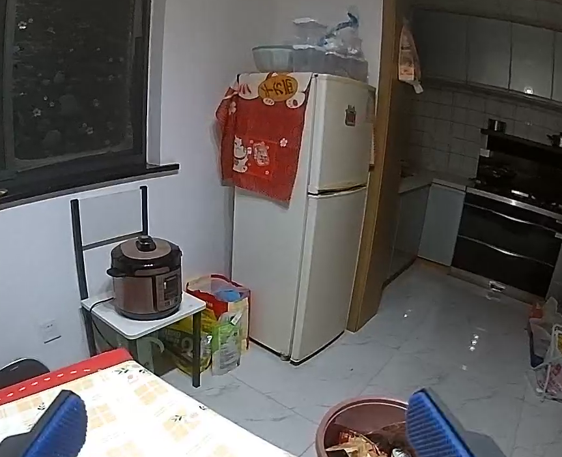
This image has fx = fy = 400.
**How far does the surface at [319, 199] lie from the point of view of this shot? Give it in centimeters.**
Somewhere near 170.2 cm.

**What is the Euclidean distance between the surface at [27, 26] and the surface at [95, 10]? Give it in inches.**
About 12.7 in apart.

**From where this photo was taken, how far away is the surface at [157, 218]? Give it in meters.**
Somewhere near 1.814 m.

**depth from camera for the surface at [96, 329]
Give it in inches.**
Around 62.2 in.

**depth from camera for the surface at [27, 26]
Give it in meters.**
Looks like 1.202 m.

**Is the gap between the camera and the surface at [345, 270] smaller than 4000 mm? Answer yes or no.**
yes

